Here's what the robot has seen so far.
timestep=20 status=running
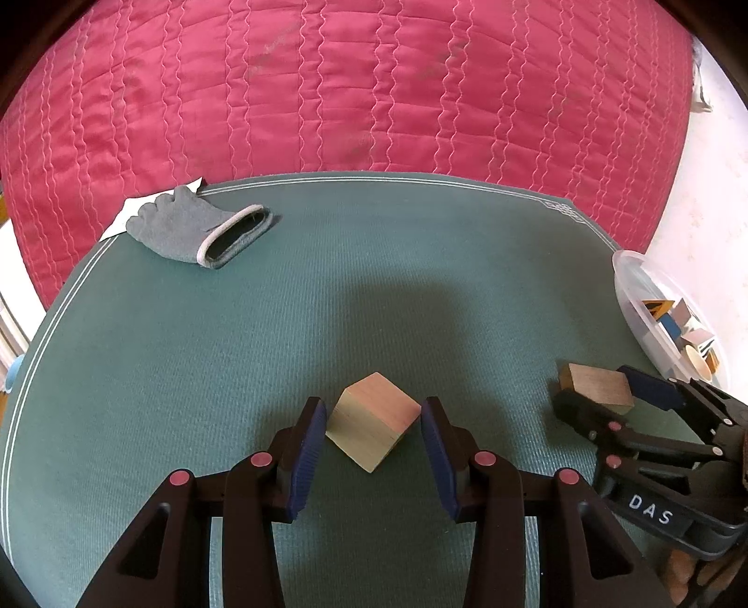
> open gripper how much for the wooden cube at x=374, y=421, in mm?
30mm wide.
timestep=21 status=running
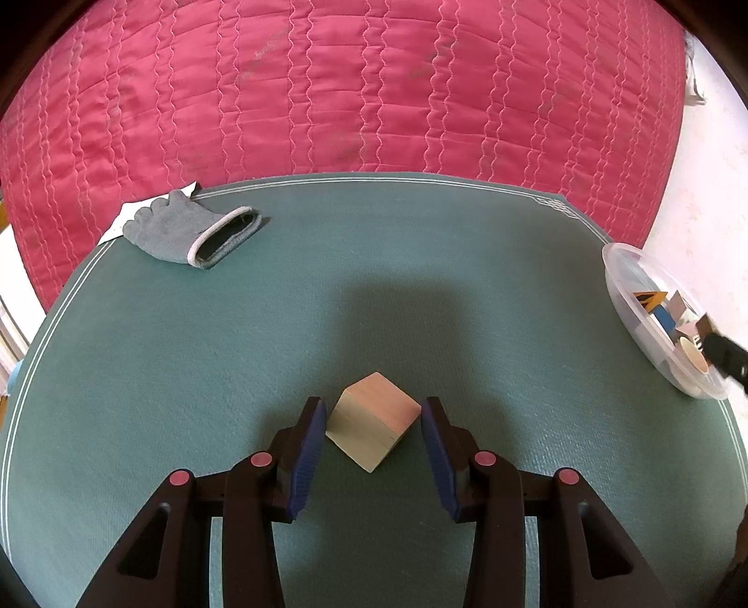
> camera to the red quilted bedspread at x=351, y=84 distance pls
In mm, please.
The red quilted bedspread at x=351, y=84 sits about 287mm away.
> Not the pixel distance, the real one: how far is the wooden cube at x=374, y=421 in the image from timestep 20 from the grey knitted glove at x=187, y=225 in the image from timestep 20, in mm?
Around 246mm, point to point.
